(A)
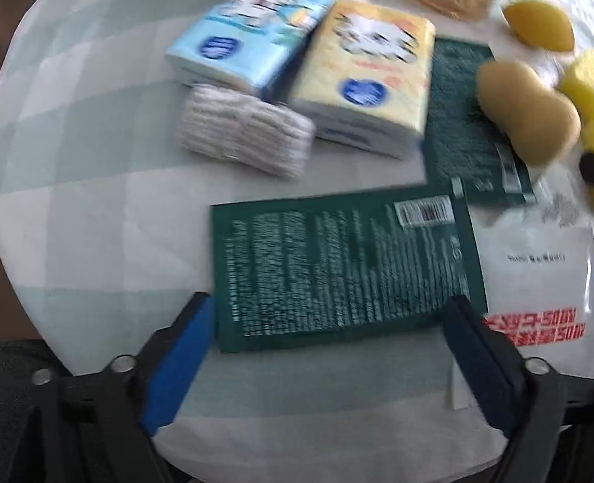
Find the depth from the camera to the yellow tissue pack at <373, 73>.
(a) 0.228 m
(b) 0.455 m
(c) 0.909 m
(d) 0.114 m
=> d
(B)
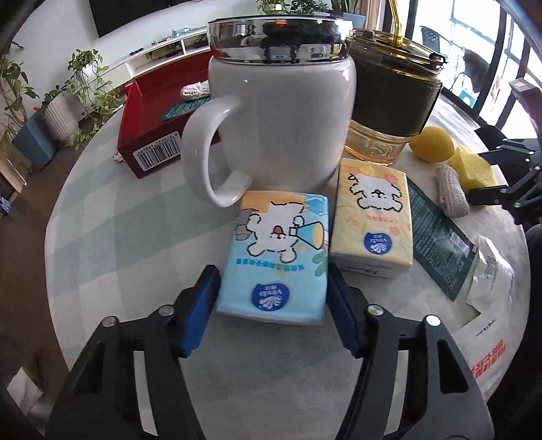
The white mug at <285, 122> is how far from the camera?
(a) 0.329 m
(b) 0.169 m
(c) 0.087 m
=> c
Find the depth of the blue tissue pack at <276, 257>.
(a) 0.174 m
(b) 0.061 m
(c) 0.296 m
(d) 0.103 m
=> d
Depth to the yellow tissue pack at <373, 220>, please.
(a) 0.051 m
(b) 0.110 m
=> b
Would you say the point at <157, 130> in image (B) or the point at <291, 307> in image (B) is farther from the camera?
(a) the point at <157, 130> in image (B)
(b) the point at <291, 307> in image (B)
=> a
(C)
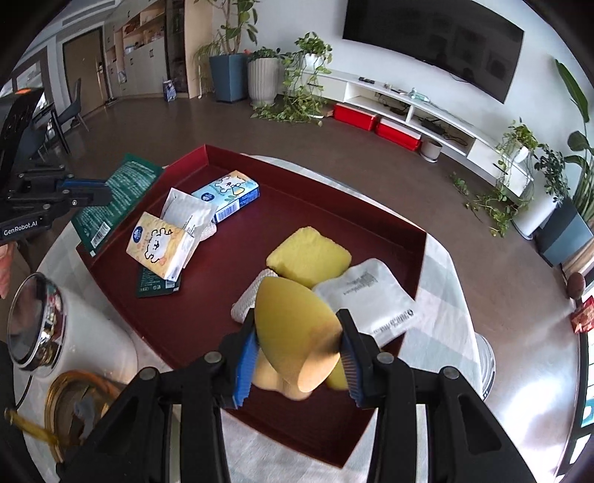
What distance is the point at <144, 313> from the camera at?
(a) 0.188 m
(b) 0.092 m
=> a
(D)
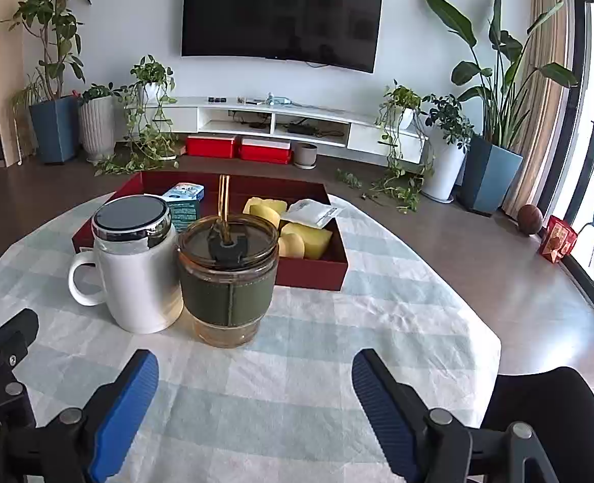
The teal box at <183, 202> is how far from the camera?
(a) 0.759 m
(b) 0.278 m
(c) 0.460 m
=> c
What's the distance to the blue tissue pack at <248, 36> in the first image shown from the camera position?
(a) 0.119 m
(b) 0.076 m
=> a
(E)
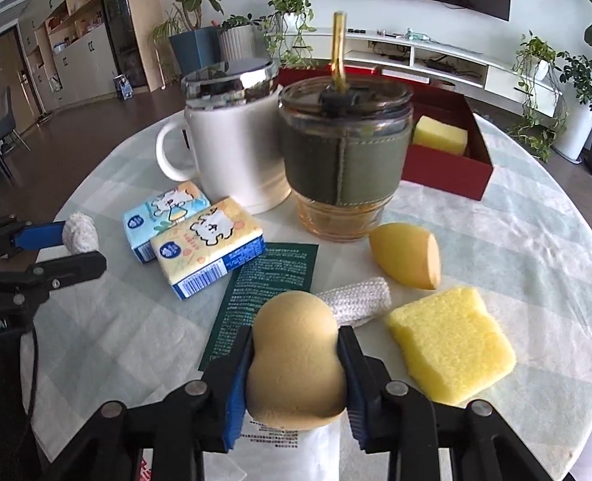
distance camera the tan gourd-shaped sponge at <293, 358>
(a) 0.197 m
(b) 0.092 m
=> b
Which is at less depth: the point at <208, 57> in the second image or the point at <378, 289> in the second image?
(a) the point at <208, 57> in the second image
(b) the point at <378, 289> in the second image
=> b
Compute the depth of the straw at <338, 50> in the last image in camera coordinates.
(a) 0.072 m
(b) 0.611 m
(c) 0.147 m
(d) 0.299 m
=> c
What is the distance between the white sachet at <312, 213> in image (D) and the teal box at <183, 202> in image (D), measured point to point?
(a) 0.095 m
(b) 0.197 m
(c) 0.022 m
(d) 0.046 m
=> b
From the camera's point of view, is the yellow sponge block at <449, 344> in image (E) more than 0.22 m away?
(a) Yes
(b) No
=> b
